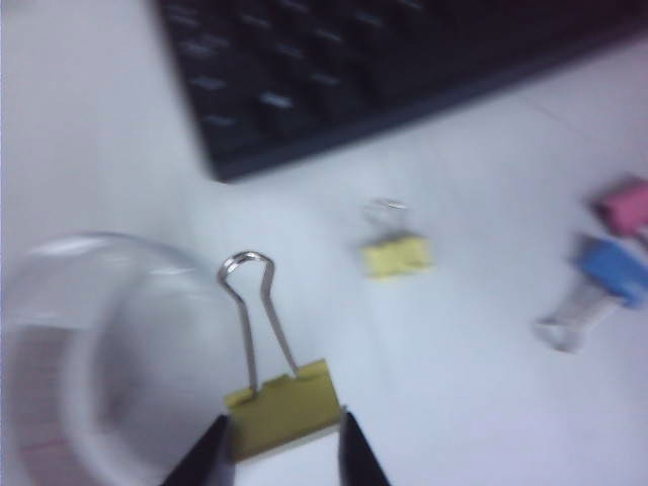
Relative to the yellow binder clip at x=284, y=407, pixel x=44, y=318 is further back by 7.7 centimetres.
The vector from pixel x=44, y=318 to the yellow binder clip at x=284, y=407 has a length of 12.7 centimetres.
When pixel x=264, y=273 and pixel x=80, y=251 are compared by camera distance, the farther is pixel x=264, y=273.
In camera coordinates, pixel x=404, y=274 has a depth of 20.5 centimetres.
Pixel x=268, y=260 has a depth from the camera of 21.5 centimetres.
